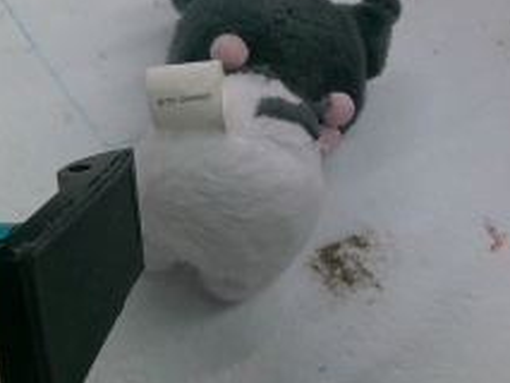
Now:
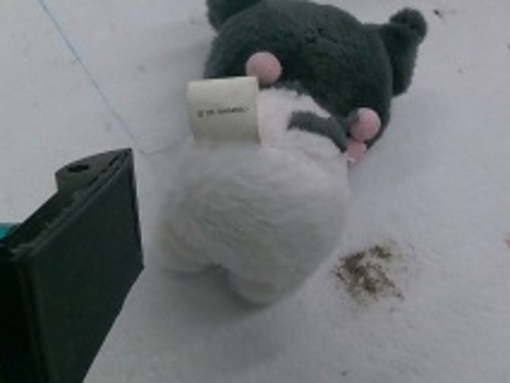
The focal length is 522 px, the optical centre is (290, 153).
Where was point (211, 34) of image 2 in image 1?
[175, 17]
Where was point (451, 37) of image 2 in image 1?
[425, 16]
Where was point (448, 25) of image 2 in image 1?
[423, 4]
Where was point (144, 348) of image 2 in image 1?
[111, 352]
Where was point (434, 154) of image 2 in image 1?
[411, 138]
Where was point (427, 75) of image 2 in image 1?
[402, 56]
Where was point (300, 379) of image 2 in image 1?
[277, 378]
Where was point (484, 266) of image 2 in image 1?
[464, 253]
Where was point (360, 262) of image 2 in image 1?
[337, 252]
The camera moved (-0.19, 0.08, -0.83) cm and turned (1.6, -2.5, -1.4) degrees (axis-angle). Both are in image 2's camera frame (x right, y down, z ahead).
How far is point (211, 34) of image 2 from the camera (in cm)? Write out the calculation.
In image 1: (175, 17)
Lens distortion: small
With the camera's turn undone = (175, 17) rotated by (-1.6, 2.5, 1.4) degrees = (202, 31)
Parallax in x = 202 - 211 = -9 px, too small to triangulate
Depth by eye ≈ 23.7 cm
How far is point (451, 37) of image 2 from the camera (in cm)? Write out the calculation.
In image 1: (425, 16)
Lens distortion: small
With the camera's turn undone = (425, 16) rotated by (-1.6, 2.5, 1.4) degrees = (452, 33)
Parallax in y = 33 - 37 = -4 px, too small to triangulate
Depth by eye ≈ 25.9 cm
